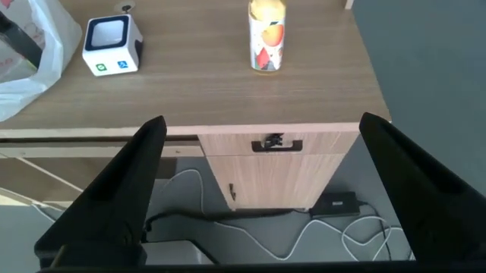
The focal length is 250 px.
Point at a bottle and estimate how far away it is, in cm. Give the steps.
Position in the image: (272, 48)
Endpoints: (250, 36), (283, 36)
Size in pixels = 283 - 250 = 33 px
Actual size ≈ 5.6 cm
Depth = focal length · actual size / size in pixels = 250 · 5.6 / 33 = 42.4 cm
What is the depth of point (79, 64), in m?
0.56
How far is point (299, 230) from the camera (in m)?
1.03
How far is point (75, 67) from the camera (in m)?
0.56
